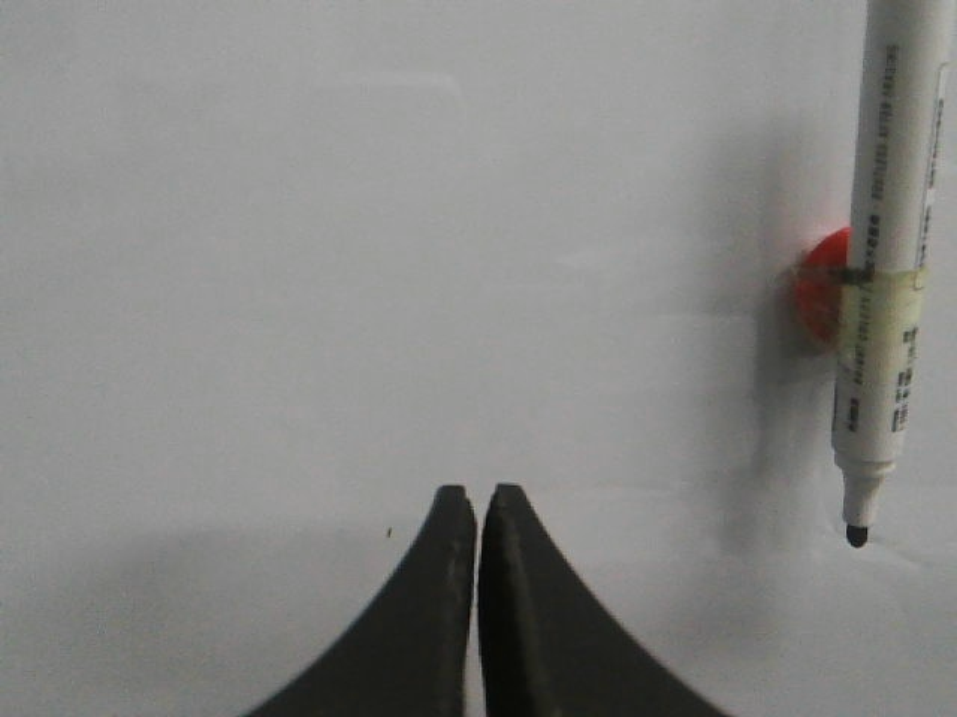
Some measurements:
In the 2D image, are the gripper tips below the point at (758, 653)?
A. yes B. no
B
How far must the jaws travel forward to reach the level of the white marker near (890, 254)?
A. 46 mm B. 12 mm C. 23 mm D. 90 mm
A
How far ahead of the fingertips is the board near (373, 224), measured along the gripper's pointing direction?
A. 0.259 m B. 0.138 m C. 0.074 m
C
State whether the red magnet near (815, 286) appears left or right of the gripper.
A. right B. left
A
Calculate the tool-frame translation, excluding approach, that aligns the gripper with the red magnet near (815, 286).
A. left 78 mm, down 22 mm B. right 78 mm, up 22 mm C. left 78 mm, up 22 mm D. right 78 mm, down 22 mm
B
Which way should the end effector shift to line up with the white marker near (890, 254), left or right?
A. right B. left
A
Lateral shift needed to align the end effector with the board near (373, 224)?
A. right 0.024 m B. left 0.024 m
B
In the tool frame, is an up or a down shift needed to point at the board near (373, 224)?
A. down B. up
B
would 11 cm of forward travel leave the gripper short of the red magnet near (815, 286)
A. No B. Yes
A
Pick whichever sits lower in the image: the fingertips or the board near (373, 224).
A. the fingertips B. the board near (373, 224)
A
